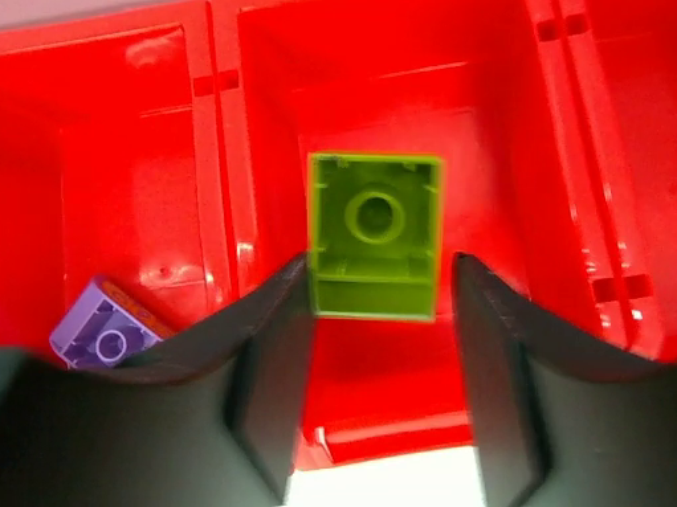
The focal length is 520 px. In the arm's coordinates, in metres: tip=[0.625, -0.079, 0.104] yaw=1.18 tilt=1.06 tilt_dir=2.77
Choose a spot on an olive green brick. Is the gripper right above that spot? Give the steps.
Olive green brick: pixel (376, 234)
Where the gripper would land: (383, 264)
Gap right in the image ≈ -0.002 m
Gap up in the image ≈ 0.008 m
Image right, in the arm's axes = (cos(yaw), sin(yaw)) = (cos(1.18), sin(1.18)) = (0.381, 0.925)
Image up, in the arm's axes = (-sin(yaw), cos(yaw)) = (-0.925, 0.381)
Move = gap right · image right + gap up · image up = -0.002 · (0.381, 0.925) + 0.008 · (-0.925, 0.381) = (-0.008, 0.001) m
Goal = tip + move = (0.625, -0.079) + (-0.008, 0.001) = (0.617, -0.078) m
Length of the move = √((-0.008)² + 0.001²) = 0.008 m
Lined up (within 0.02 m)? 0.008 < 0.02, so yes
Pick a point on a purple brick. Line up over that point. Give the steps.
Purple brick: pixel (107, 340)
Where the gripper would land: (383, 264)
Gap right in the image ≈ -0.124 m
Gap up in the image ≈ -0.027 m
Image right, in the arm's axes = (cos(yaw), sin(yaw)) = (cos(1.18), sin(1.18)) = (0.381, 0.925)
Image up, in the arm's axes = (-sin(yaw), cos(yaw)) = (-0.925, 0.381)
Move = gap right · image right + gap up · image up = -0.124 · (0.381, 0.925) + (-0.027) · (-0.925, 0.381) = (-0.022, -0.125) m
Goal = tip + move = (0.625, -0.079) + (-0.022, -0.125) = (0.603, -0.204) m
Length of the move = √((-0.022)² + (-0.125)²) = 0.127 m
Lined up to begin with (within 0.02 m)? 0.127 ≥ 0.02, so no
